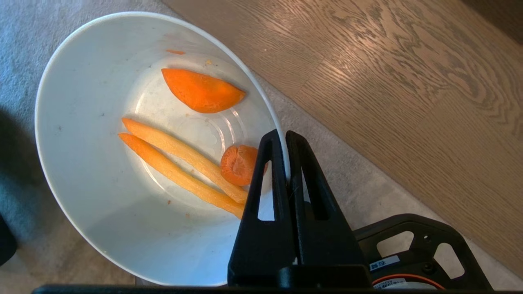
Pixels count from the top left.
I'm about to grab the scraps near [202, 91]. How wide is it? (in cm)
2.0
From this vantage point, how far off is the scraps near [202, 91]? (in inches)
5.4
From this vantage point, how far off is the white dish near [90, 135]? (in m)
0.143
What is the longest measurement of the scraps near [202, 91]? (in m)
0.040
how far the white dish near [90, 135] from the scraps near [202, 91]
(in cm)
6.7
